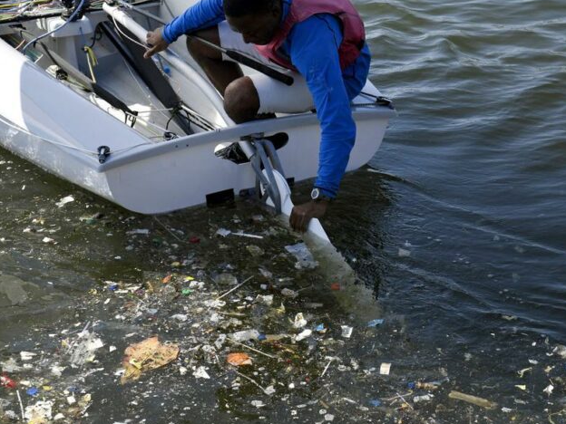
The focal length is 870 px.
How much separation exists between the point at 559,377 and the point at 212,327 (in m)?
1.54

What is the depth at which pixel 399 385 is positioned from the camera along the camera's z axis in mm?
3633

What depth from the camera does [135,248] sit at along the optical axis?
4596 mm

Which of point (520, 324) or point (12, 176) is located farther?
point (12, 176)

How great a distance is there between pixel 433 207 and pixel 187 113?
1606 mm

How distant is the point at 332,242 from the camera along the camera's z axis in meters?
4.86

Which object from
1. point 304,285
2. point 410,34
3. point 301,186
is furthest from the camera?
point 410,34

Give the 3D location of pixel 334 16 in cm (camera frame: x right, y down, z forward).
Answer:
(24, -93, 413)

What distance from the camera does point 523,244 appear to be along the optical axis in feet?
16.2

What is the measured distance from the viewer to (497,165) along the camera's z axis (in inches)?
235

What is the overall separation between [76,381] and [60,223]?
1444 mm

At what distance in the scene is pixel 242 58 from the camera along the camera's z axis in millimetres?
4648

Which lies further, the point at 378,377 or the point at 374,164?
the point at 374,164

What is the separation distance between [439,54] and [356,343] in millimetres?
4772

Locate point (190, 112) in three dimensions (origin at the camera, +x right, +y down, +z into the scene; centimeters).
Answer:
(-55, -59, 517)

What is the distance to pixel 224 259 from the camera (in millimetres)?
4525

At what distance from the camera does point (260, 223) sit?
15.9ft

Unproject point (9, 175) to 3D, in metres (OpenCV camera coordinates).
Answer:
(-1.66, -0.22, 5.33)

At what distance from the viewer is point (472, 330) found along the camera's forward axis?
4084mm

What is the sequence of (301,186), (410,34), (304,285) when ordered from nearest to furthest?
(304,285) → (301,186) → (410,34)

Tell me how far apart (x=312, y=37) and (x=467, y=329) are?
60.7 inches

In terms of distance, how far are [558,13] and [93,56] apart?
5.23 metres

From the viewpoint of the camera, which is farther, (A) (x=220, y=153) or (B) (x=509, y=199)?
(B) (x=509, y=199)
